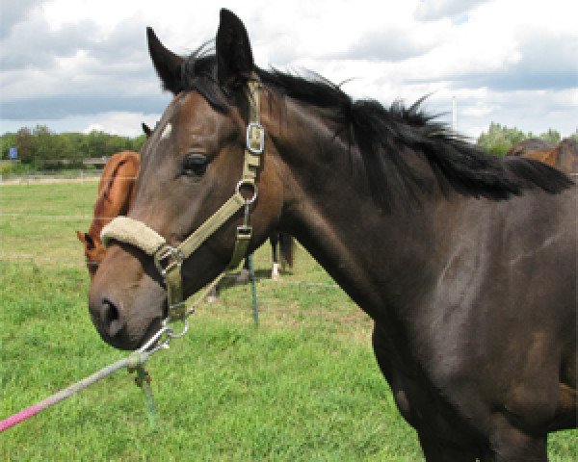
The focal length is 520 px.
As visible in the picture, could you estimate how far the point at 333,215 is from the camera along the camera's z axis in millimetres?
1979

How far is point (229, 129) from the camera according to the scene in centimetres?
180

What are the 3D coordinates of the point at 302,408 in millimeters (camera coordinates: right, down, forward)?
(109, 1385, 4082)

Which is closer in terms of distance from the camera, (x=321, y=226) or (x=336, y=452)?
(x=321, y=226)

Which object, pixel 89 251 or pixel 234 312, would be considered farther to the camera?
pixel 234 312

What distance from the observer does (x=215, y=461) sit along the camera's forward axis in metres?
3.43

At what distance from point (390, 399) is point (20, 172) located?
5414 centimetres

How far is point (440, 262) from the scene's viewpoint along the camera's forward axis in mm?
2051

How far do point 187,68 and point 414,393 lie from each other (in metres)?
1.53

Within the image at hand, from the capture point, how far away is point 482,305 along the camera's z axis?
1951 mm

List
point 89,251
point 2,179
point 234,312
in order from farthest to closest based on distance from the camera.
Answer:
1. point 2,179
2. point 234,312
3. point 89,251

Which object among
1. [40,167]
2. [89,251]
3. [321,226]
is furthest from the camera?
[40,167]

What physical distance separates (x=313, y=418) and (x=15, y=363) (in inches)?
119

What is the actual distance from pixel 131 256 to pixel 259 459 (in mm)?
2312

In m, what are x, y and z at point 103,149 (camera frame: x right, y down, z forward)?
(-26.58, -11.67, 75.06)

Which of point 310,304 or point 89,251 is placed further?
point 310,304

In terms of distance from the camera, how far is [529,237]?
6.72ft

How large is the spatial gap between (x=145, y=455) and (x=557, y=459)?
271cm

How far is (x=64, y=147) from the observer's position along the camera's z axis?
69750 millimetres

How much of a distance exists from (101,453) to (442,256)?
2758mm

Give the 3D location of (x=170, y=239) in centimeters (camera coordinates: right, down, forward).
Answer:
(-39, 3, 172)

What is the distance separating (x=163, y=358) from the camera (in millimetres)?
5082

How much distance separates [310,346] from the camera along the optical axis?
17.4 ft
